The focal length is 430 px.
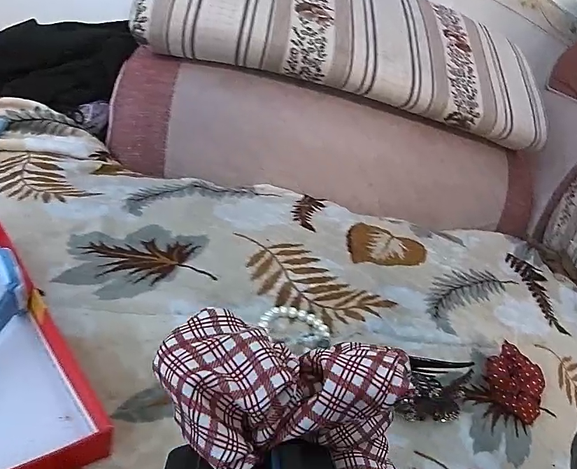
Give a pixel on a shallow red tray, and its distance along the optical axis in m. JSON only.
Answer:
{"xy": [69, 366], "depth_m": 0.239}

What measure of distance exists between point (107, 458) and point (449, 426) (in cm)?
26.4

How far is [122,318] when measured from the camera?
0.320 meters

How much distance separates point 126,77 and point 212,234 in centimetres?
35.8

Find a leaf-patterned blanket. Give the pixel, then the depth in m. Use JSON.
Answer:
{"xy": [184, 222], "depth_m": 0.493}

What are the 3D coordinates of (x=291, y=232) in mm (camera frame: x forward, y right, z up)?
(537, 4, 2)

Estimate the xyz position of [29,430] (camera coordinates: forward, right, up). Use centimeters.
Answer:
(20.3, -15.5, -11.3)

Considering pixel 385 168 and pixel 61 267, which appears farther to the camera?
pixel 385 168

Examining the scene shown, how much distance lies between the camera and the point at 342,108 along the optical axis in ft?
2.198

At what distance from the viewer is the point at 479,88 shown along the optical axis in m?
0.675

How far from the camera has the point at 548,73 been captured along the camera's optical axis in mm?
956

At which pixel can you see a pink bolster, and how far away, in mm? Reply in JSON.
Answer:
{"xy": [310, 145], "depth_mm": 676}

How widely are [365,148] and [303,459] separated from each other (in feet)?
2.131

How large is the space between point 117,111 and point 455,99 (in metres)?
0.548

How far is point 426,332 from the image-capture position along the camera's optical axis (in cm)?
42.8

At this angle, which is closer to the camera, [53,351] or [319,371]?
[319,371]

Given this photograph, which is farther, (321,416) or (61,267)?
(61,267)

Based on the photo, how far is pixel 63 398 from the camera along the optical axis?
0.234 metres

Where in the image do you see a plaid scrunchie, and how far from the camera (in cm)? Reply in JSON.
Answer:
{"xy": [282, 383], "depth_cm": 8.6}

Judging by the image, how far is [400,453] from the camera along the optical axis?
0.909ft

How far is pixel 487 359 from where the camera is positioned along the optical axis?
1.359 feet
